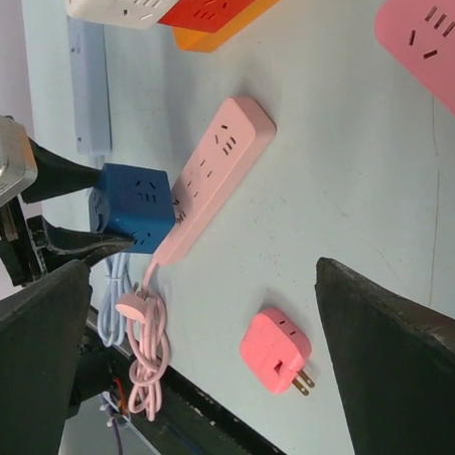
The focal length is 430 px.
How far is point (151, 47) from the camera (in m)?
0.450
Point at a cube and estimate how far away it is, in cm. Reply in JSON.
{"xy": [131, 206], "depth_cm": 36.0}
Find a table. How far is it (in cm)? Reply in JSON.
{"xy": [195, 304], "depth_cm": 47.5}
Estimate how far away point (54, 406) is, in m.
0.112
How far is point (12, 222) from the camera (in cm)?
27.7
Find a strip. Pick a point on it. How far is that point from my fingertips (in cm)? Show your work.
Where the fingertips would meet: at (202, 265), depth ≈ 14.9 cm
Strip: at (221, 169), depth ≈ 35.9 cm
Forward = object depth - fingertip depth = 35.9 - 14.9 = 21.0 cm
Right of the fingertips ≈ 1.5 cm
Down from the fingertips ≈ -5.5 cm
Total distance = √(forward² + right² + down²) = √(21.0² + 1.5² + (-5.5)²) = 21.8 cm
